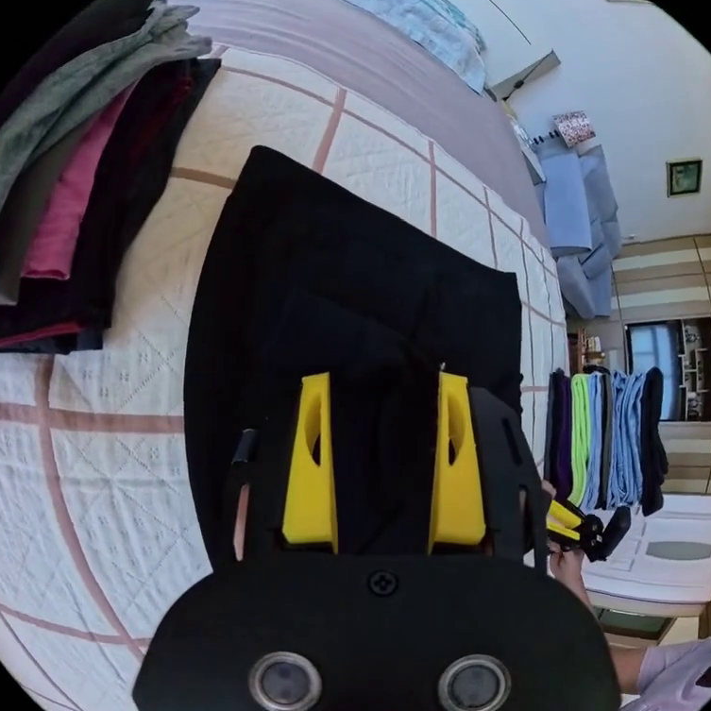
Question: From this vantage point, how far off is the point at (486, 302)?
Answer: 0.342 metres

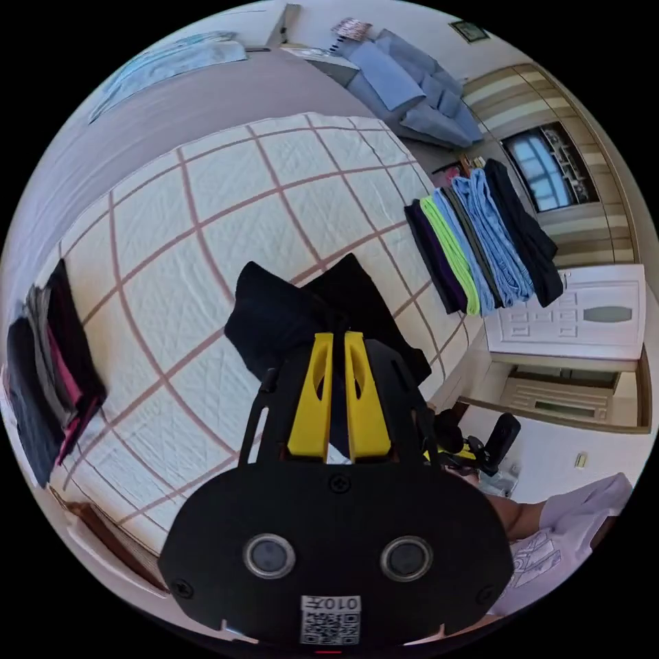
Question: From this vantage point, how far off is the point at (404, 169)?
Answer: 0.447 metres

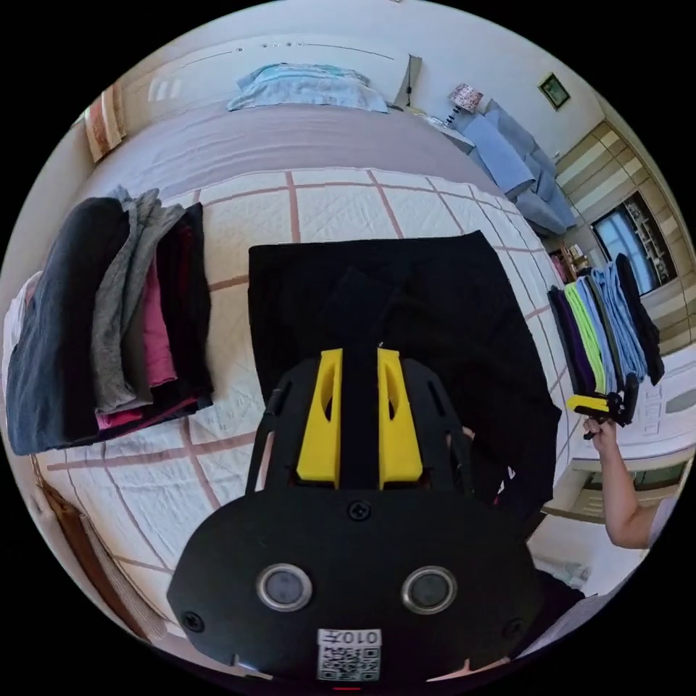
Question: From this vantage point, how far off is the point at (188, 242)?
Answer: 0.188 metres

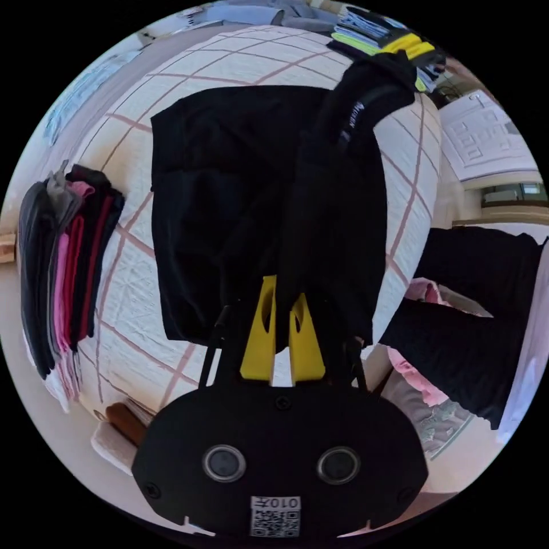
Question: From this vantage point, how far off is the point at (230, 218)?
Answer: 0.180 metres

